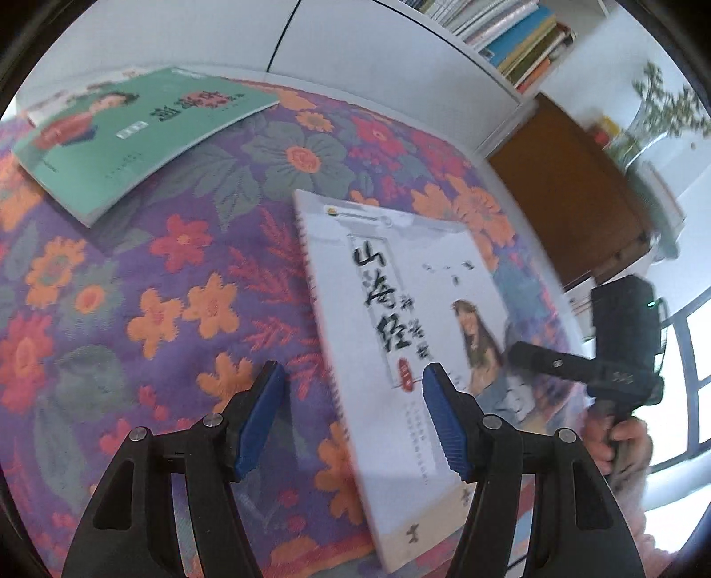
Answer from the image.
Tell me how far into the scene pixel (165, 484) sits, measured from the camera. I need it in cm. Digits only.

5.2

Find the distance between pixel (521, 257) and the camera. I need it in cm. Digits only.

30.3

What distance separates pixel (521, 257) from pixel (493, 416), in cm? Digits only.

30.1

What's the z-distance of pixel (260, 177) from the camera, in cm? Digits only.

16.4

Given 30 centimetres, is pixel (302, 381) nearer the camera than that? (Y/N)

Y

